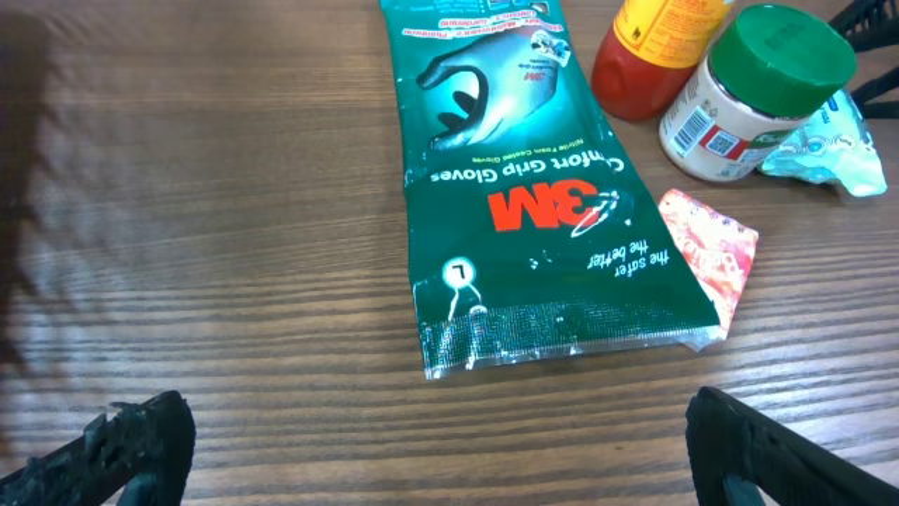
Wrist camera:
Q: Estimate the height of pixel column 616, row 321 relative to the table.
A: 0.027 metres
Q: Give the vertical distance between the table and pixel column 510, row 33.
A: 0.021 metres
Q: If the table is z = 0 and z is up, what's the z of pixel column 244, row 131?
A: 0.000 metres
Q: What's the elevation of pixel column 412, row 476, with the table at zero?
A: 0.000 metres
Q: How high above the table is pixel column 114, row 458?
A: 0.137 metres
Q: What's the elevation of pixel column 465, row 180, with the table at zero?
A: 0.022 metres
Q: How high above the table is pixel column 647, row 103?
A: 0.018 metres
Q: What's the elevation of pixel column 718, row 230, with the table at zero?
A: 0.028 metres
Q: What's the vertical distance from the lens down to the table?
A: 0.221 metres
